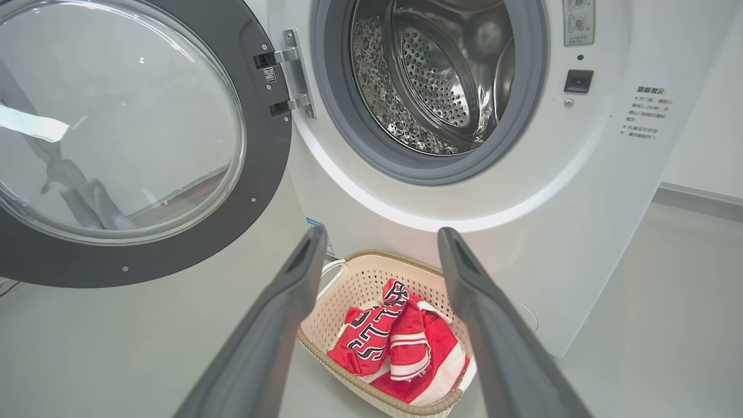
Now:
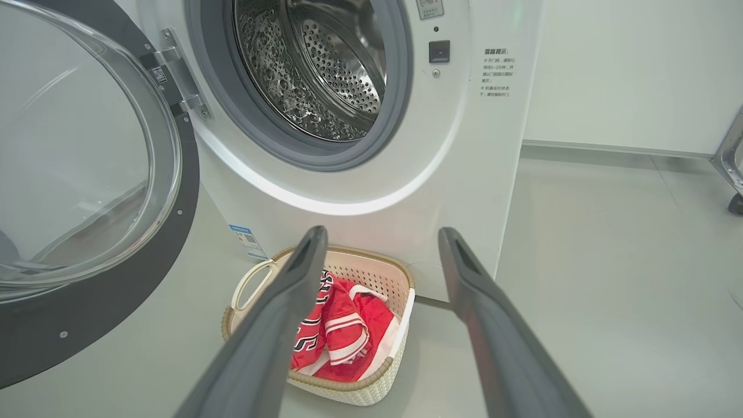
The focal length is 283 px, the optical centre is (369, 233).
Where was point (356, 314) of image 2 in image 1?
[423, 334]
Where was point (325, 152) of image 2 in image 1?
[417, 165]
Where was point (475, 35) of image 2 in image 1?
[628, 69]
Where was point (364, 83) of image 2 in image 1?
[456, 95]
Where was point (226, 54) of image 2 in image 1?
[338, 58]
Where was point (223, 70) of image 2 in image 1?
[333, 73]
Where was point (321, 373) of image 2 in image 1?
[377, 383]
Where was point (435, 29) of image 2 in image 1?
[579, 57]
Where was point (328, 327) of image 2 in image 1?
[394, 341]
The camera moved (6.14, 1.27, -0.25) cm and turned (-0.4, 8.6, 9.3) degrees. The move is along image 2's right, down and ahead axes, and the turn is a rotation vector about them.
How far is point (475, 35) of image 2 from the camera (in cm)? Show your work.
Match in image 1: (628, 69)
Lens distortion: too large to triangulate
Estimated depth ≈ 25.5 cm
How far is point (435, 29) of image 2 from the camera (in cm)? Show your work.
Match in image 1: (579, 57)
Lens distortion: too large to triangulate
Estimated depth ≈ 27.6 cm
